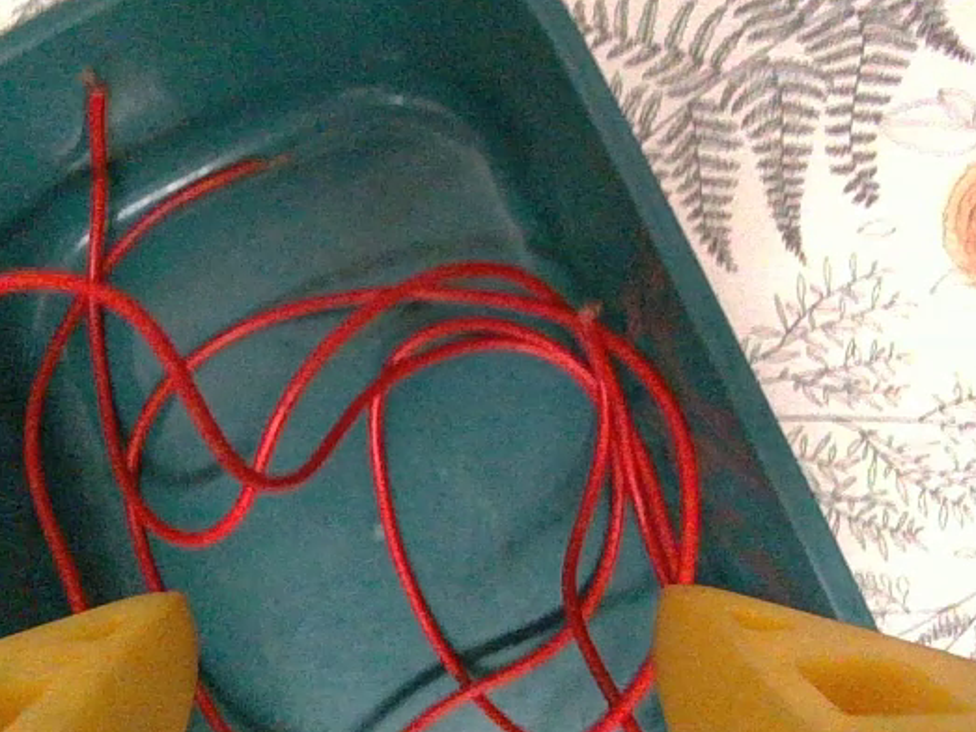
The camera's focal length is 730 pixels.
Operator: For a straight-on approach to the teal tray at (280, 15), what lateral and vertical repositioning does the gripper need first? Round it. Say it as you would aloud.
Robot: left: three centimetres; up: seven centimetres
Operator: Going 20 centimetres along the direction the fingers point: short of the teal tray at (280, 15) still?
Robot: no
